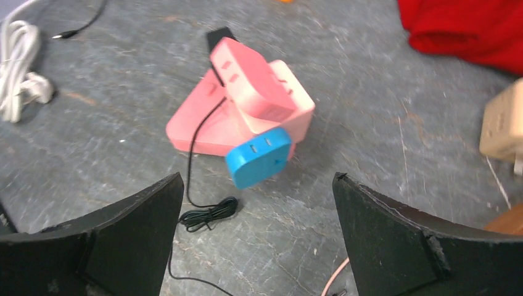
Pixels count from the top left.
distance left right from fingers to the plug @ (502,127) in cm? A rough figure will do. Use signs: + is right.

+22

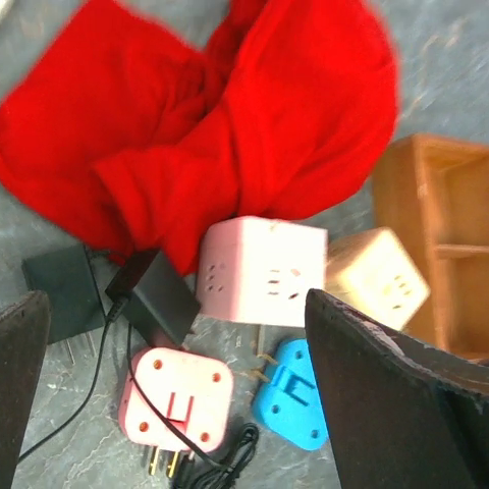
distance left right from fingers to the pink adapter @ (262,259) in cm? A rough figure will do. Count right as positive.

+5

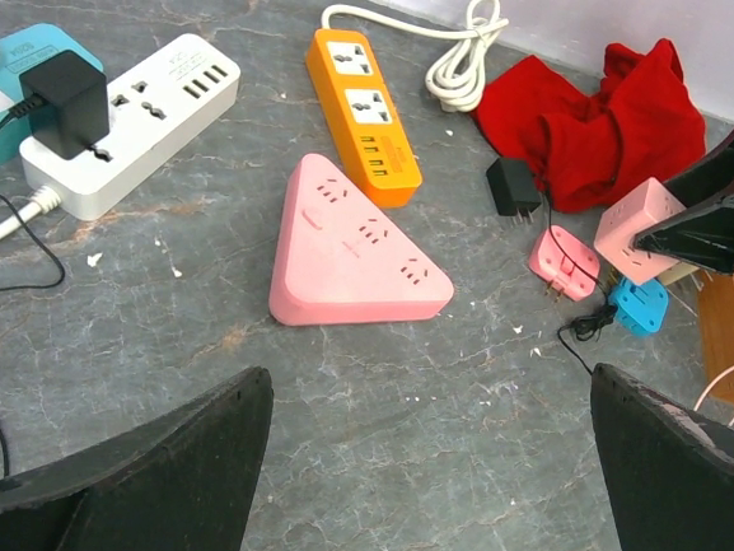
distance left right from fingers to the power strip @ (171,96) in cm? A rough figure will do. Use signs: + is right.

-18

